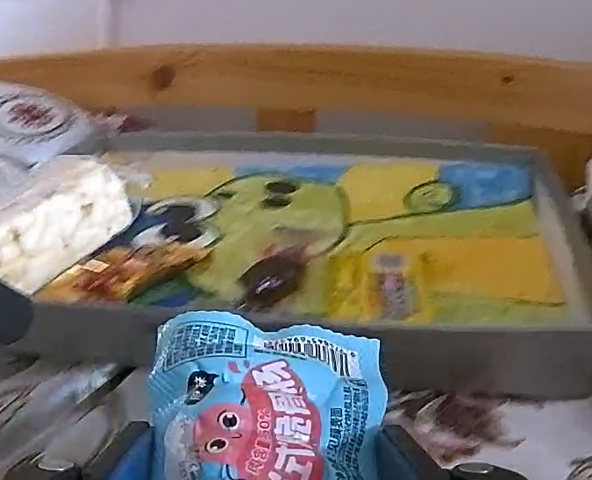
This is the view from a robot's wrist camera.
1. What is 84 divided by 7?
It is 12.
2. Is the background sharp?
No, the background looks soft and blurry.
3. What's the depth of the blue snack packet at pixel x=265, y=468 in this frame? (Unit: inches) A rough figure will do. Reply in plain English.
The distance between the lens and the blue snack packet at pixel x=265, y=468 is 5 inches.
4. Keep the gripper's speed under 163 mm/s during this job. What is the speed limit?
The speed limit is 163 mm/s.
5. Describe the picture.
A shiny snack packet is held near the camera in front of a grey-edged tray with a colourful cartoon design and a few small items in it, with a wooden rail behind.
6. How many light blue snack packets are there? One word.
One
